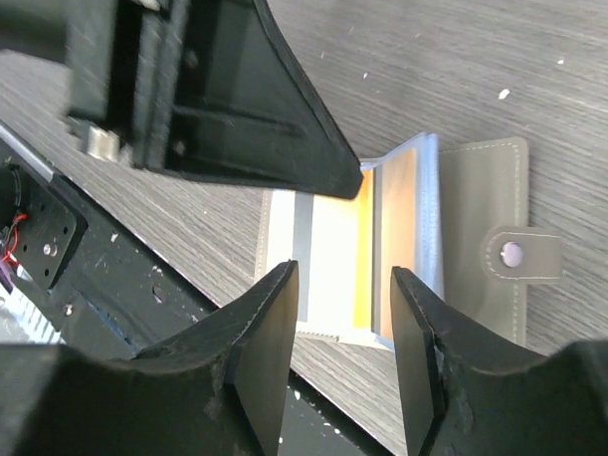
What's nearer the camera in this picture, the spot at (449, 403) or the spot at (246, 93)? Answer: spot at (449, 403)
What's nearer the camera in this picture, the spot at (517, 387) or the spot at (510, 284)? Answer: spot at (517, 387)
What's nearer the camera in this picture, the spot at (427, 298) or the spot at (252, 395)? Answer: spot at (252, 395)
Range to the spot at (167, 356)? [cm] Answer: 7.3
